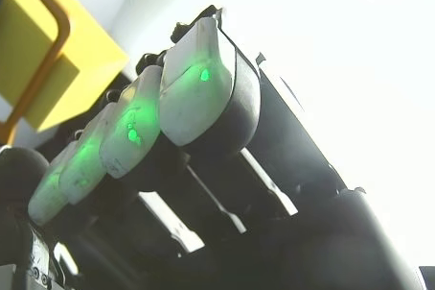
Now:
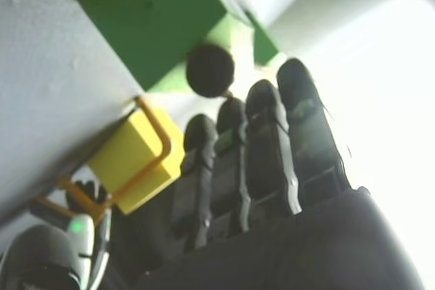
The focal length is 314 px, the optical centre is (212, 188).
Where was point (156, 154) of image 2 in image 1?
[53, 39]
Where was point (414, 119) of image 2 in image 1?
out of view
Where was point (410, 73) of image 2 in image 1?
out of view
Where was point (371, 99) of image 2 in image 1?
out of view
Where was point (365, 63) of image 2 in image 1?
out of view
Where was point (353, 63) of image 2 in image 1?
out of view
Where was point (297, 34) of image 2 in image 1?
out of view
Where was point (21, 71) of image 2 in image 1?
out of view
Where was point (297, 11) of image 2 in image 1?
out of view
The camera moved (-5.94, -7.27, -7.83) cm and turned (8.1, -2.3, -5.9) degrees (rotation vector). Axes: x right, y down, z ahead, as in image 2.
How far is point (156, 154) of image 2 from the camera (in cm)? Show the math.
Match in image 1: (53, 39)
Lens distortion: small
Corrected for the turn = (53, 39) rotated by (-8.1, 2.3, 5.9) degrees = (90, 79)
Disparity in y = 79 - 154 = -75 px
Pixels from centre = 79 - 188 = -109 px
Depth = (focal length * move down - pixels from centre * move ahead) / disparity = (314 * (-7.27) - (-109) * (-7.83)) / (-75) = (-2282.78 - 853.47) / (-75) = -3136.25 / (-75) = 41.8 cm
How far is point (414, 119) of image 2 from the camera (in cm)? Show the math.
Match in image 1: out of view, so can't triangulate
Estimated depth ≈ 56.2 cm
